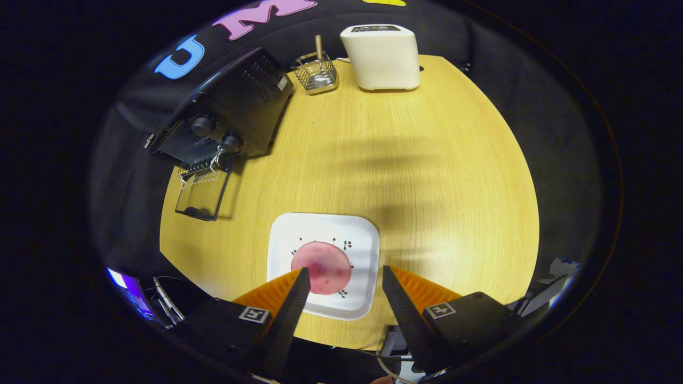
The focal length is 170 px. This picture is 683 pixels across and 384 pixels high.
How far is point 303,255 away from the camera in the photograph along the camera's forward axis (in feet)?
0.741

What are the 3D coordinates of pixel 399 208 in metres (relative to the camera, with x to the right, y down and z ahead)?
(0.068, 0.013, 0.214)

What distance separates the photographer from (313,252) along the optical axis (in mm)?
224

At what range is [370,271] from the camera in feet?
0.655

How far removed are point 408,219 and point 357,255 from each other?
0.082m

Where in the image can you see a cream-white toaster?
(382,56)

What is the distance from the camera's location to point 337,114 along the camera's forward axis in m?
0.294

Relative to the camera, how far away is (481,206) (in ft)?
0.584

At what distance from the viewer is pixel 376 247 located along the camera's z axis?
20.5cm

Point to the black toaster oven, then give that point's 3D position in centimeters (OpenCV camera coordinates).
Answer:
(224,114), at (-17.5, -14.0, 17.7)

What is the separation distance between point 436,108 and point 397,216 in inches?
8.95

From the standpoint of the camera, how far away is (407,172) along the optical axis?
224 millimetres

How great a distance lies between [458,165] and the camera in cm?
20.2

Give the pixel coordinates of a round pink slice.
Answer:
[320, 266]

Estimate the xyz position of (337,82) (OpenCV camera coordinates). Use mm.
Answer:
(-20, -315, 324)

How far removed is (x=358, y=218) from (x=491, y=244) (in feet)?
0.609

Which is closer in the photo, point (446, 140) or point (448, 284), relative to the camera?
point (448, 284)

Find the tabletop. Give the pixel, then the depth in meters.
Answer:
(427, 176), 0.213 meters

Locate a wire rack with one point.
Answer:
(200, 170)

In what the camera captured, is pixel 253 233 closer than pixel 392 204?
No

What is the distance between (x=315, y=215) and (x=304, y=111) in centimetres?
26.3

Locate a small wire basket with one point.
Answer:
(316, 74)

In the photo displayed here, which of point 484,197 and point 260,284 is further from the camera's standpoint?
point 260,284
